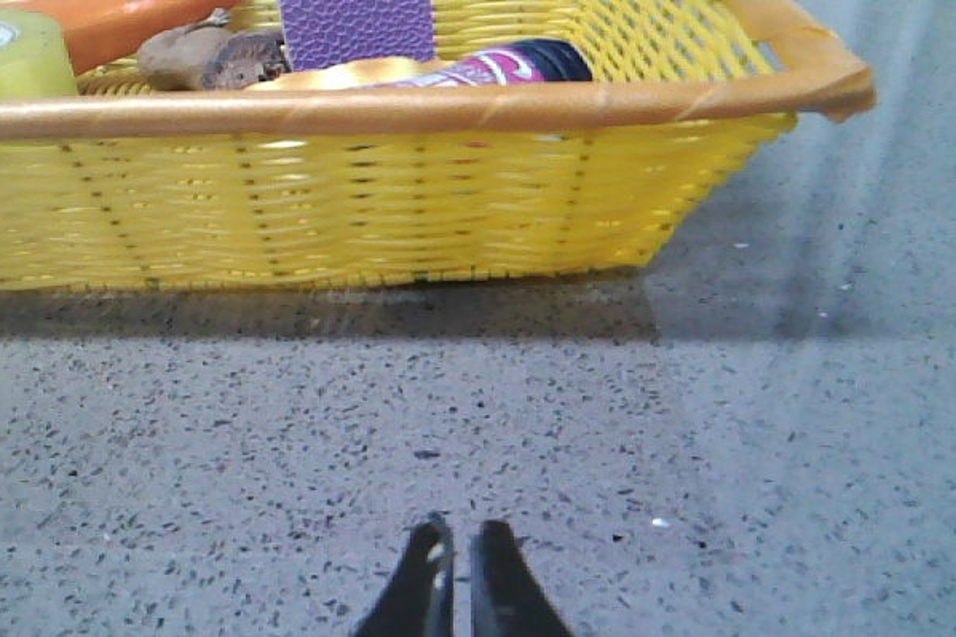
If the gripper's shell got scuffed by the orange carrot at (102, 31), which side, right or left in the camera's view, would the scuff most likely be on?
(a) left
(b) right
Answer: a
Which vertical edge of the frame is the closest one to the orange carrot at (102, 31), left or right?
(a) right
(b) left
Answer: b
When adding a border on one side to centre the yellow basket at (117, 187), which side gets the border, right or left?
(a) left
(b) right
Answer: a
